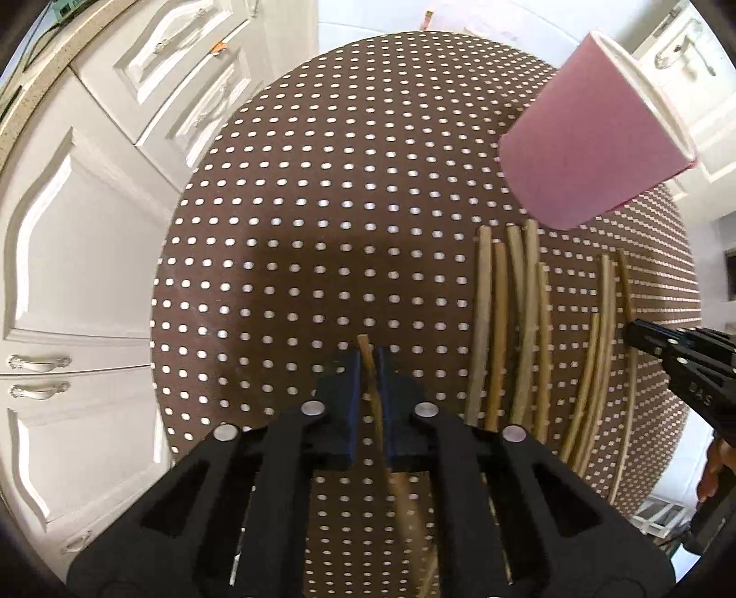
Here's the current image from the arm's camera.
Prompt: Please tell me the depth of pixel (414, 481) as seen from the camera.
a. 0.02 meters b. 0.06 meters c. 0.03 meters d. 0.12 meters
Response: d

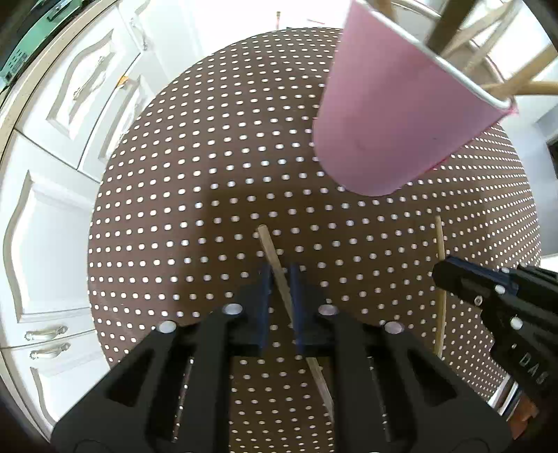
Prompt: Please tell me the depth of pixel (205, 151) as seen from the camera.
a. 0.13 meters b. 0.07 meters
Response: a

